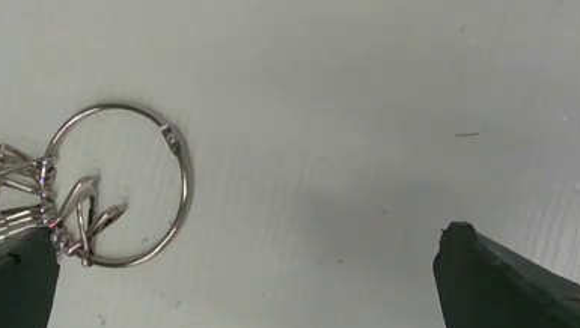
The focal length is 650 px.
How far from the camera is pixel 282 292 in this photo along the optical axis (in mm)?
305

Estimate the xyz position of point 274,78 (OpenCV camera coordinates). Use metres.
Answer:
(-0.008, -0.041, 0.311)

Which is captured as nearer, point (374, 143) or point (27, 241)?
point (27, 241)

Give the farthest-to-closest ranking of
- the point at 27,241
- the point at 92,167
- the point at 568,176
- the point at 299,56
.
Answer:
the point at 92,167 > the point at 299,56 > the point at 568,176 > the point at 27,241

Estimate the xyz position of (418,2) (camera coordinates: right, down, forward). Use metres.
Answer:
(0.057, -0.073, 0.297)

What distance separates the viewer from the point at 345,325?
297mm

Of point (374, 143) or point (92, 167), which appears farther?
point (92, 167)

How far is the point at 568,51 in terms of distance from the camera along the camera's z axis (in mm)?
282

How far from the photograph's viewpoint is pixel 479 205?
287 millimetres

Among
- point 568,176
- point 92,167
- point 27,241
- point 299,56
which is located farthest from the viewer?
point 92,167

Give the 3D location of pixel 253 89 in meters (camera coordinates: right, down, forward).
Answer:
(-0.018, -0.036, 0.313)

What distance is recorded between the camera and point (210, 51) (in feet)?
1.048

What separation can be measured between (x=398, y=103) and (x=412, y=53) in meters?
0.023

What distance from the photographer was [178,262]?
1.042ft

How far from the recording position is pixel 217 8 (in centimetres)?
32.0

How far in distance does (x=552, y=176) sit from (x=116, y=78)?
0.212 meters

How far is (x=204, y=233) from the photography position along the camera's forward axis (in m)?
0.315

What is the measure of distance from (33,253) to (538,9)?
0.238 m

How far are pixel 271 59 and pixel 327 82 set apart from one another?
1.16 inches

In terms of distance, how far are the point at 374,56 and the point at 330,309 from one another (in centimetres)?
11.7

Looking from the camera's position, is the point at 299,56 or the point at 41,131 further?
the point at 41,131

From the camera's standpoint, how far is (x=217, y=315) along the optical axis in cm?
31.2

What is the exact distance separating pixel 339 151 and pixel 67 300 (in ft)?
0.529
